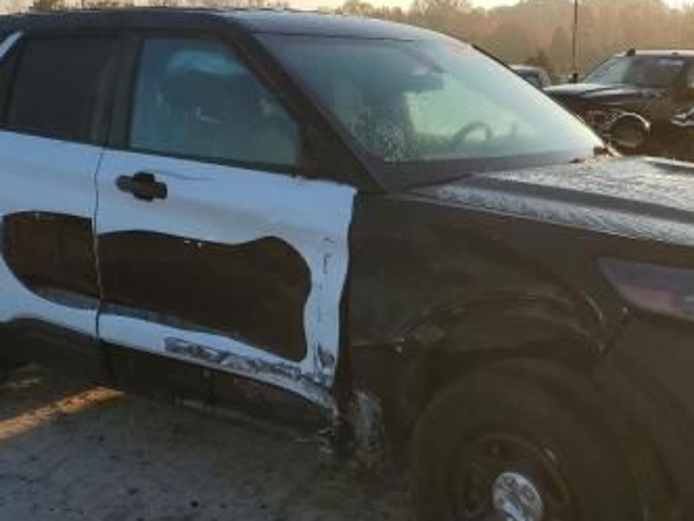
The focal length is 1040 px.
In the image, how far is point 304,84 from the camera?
3571 mm

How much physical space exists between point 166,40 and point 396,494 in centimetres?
196

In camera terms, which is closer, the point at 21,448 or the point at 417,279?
the point at 417,279

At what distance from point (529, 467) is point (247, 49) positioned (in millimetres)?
1803

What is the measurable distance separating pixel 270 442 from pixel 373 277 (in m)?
1.61

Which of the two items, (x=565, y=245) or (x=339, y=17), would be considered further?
(x=339, y=17)

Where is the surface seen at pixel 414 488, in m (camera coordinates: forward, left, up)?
(3.17, -0.21, -0.70)

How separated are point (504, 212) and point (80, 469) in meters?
2.30

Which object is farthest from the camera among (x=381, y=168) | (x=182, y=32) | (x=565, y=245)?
(x=182, y=32)

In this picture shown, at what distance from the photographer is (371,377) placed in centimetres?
325

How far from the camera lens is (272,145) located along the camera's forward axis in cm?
356

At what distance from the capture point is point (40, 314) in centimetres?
438

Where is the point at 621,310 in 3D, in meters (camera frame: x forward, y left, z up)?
(2.65, -0.71, -0.13)

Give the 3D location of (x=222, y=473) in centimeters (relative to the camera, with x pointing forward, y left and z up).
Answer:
(427, 51, -87)

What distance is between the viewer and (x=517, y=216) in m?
2.95

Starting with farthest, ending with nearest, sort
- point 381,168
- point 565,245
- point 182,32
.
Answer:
point 182,32 → point 381,168 → point 565,245

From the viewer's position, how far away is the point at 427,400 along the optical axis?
318cm

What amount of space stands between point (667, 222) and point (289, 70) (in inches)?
57.1

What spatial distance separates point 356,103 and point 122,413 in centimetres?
218

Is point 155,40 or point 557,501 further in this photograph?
point 155,40

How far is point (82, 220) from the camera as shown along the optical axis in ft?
13.4

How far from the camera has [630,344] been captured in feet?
8.60

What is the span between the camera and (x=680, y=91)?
40.9ft
